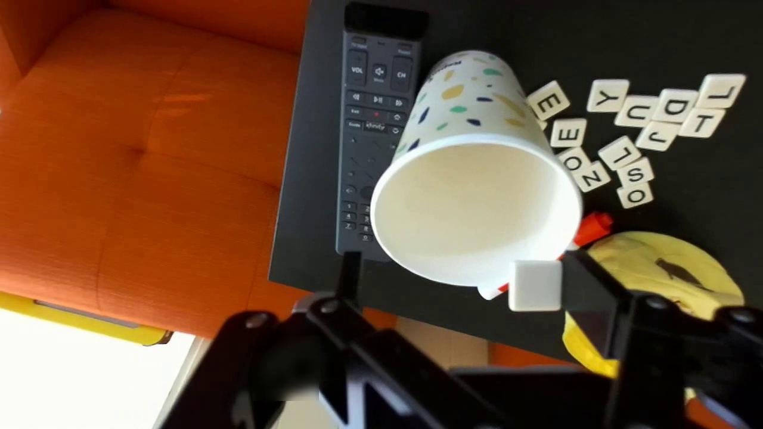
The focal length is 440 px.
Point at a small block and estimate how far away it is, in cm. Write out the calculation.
Pixel: (647, 120)
Edge pixels: (634, 127), (637, 95)
Span in pixels = √((637 − 634)² + (127 − 95)²) = 32 px
Physical span ≈ 1.9 cm
Distance = focal length × physical span ÷ span in pixels = 440 × 1.9 ÷ 32 = 26.1 cm
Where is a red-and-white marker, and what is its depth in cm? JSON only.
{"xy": [593, 228], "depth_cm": 31.4}
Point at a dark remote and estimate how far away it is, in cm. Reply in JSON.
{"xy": [378, 137], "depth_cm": 27.0}
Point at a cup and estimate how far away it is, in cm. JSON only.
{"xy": [477, 203], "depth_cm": 24.2}
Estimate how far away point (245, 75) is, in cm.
67.2
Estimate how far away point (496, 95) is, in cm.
19.7
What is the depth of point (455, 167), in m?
0.263
